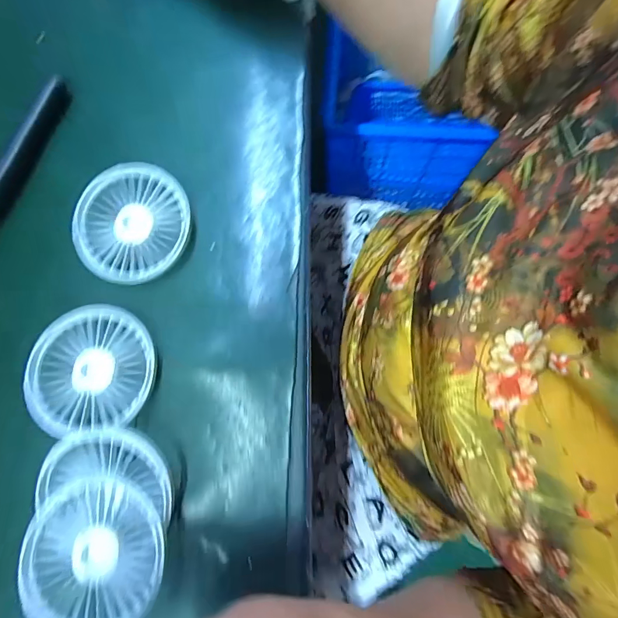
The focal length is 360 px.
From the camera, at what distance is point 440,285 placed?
0.234 metres

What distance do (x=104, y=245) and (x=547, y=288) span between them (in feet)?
1.005

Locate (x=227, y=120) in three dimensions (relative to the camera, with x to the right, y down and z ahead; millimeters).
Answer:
(-71, -163, 310)

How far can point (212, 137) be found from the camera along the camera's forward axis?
0.308 metres

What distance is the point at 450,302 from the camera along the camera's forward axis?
0.743ft

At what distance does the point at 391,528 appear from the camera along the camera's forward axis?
39.4cm

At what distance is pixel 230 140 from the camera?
307 mm

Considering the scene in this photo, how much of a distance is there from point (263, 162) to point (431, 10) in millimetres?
197

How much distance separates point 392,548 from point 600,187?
0.395 meters

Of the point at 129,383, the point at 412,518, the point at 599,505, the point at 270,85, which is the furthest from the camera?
the point at 412,518

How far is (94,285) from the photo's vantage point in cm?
28.0

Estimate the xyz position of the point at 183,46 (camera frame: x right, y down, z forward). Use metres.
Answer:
(-0.114, -0.238, 0.325)

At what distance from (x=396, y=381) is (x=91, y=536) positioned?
0.239 m

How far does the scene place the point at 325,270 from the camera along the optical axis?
50.0 cm

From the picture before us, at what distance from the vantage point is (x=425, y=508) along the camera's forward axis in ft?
1.243

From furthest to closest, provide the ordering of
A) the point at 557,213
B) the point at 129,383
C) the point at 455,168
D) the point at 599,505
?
the point at 455,168
the point at 129,383
the point at 557,213
the point at 599,505

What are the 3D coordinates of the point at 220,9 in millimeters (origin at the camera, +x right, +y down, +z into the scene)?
(-83, -280, 334)

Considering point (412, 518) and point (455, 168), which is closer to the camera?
point (412, 518)

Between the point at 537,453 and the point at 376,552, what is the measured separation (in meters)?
0.289

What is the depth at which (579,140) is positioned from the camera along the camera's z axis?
0.175m

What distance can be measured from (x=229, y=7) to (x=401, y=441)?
0.421 meters

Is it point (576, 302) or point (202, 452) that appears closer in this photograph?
point (576, 302)

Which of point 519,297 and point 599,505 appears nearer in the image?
point 599,505
